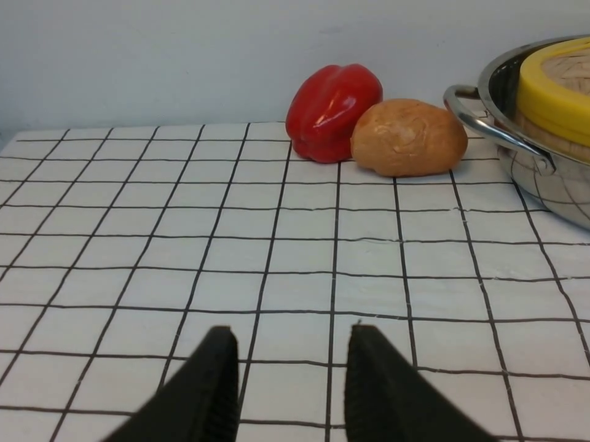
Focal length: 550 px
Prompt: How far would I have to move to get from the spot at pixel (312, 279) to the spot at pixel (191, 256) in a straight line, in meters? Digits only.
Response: 0.086

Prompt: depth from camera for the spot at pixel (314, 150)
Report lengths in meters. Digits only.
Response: 0.456

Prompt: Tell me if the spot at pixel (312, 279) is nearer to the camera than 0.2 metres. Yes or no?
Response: No.

